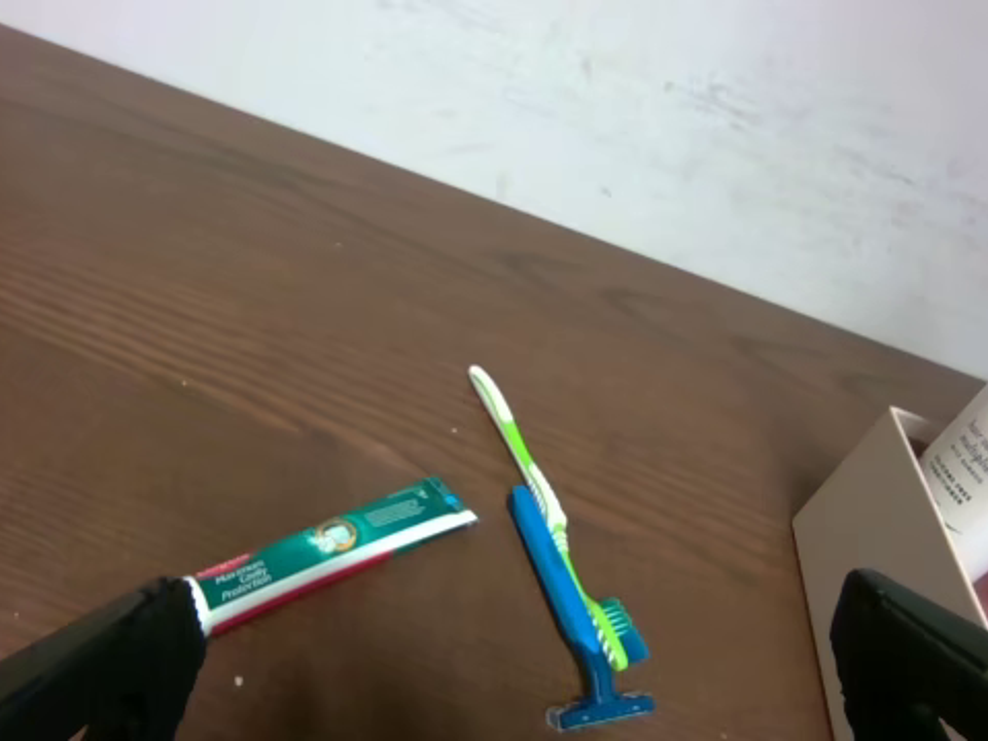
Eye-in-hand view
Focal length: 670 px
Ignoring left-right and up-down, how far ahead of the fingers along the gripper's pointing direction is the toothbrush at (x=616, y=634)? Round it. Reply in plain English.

The remaining forward travel before the fingers are even with the toothbrush at (x=616, y=634) is 5 inches.

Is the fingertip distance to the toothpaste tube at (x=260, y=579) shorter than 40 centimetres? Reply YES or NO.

YES

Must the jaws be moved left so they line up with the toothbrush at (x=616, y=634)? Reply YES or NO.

NO

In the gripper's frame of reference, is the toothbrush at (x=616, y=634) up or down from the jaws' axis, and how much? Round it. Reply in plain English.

In gripper coordinates, the vertical correction needed to align with the toothbrush at (x=616, y=634) is 6 inches down.

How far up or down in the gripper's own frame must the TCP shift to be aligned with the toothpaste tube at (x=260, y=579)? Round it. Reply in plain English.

For the arm to point straight at the toothpaste tube at (x=260, y=579), its up/down shift in the gripper frame is 4 inches down.

